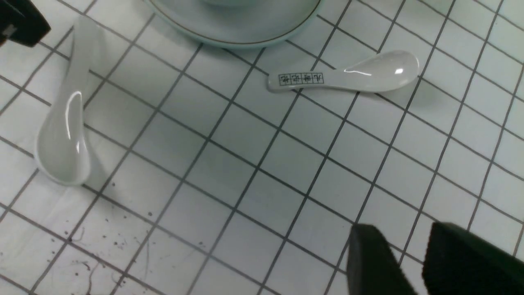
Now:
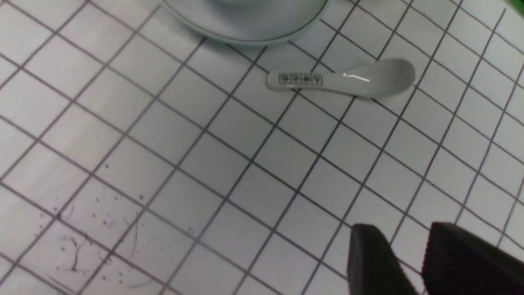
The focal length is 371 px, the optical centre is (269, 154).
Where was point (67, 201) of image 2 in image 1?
[77, 224]
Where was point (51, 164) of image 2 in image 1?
[57, 186]
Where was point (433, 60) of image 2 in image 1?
[436, 49]
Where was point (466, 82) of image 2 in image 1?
[472, 68]
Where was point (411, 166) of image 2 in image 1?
[421, 161]
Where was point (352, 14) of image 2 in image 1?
[349, 6]
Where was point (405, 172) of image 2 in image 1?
[415, 167]
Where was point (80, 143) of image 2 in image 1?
[85, 163]
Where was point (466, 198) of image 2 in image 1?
[481, 189]
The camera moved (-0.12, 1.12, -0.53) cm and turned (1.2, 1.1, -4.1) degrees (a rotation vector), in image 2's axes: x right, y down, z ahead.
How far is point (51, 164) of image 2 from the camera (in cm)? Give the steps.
In image 1: (57, 186)
Lens distortion: small
Without the rotation = (57, 186) rotated by (-1.2, -1.1, 4.1) degrees = (45, 179)
Parallax in y = 179 - 164 = 15 px
Pixels from centre = 179 - 154 = 25 px
Depth = (focal length * move down - pixels from centre * move ahead) / parallax = (371 * 1.12 - 25 * (-0.53)) / 15 = (415.52 - (-13.25)) / 15 = 428.77 / 15 = 28.6 cm
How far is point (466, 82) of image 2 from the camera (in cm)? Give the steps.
In image 1: (472, 68)
Lens distortion: small
Without the rotation = (472, 68) rotated by (-1.2, -1.1, 4.1) degrees = (467, 91)
Parallax in y = 91 - 82 = 9 px, too small to triangulate
Depth ~ 39.0 cm
